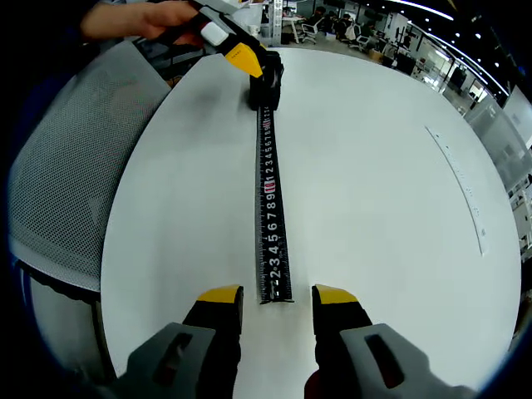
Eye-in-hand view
The tape measure near <272, 248> is roughly 2.4 cm across.
The camera sees the tape measure near <272, 248> at a depth of 13.4 cm.
